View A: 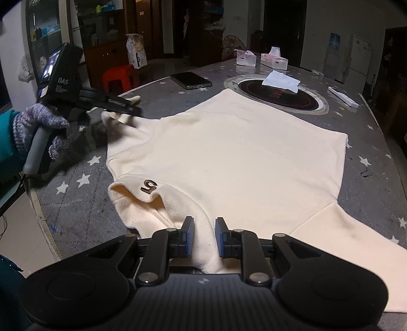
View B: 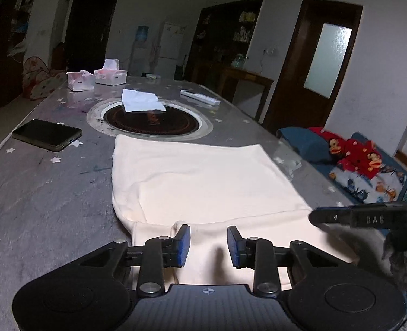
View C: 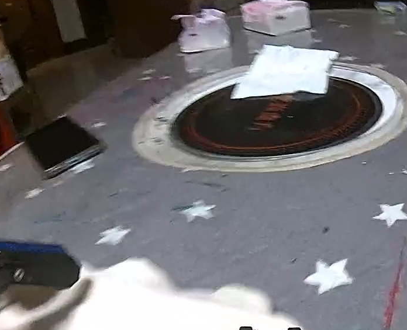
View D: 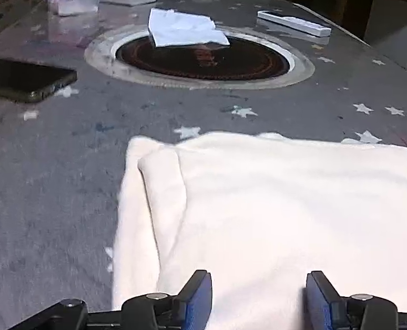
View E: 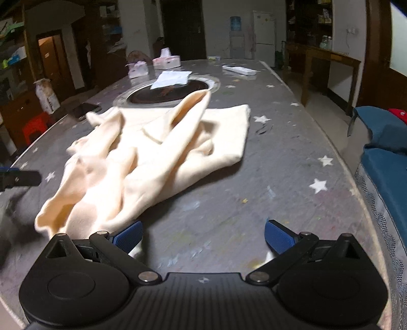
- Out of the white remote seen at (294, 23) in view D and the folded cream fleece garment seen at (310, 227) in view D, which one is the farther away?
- the white remote
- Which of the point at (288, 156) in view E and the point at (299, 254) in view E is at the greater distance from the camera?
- the point at (288, 156) in view E
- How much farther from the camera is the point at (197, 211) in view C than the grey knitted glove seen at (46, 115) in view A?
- 154 mm
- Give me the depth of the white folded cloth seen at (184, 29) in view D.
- ~614 mm
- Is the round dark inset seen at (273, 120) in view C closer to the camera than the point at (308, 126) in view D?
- no
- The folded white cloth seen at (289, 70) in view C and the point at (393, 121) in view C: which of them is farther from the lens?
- the folded white cloth seen at (289, 70) in view C
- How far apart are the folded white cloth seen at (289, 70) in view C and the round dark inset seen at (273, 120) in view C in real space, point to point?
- ~144 mm
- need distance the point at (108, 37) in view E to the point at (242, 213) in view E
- ~4249 mm
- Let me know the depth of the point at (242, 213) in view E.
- ~170 mm
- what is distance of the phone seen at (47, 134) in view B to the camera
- ~287 mm
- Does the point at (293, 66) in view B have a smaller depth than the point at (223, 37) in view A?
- yes
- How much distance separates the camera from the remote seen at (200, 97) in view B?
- ~702 mm
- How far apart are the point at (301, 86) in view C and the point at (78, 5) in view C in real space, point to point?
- ~4618 mm
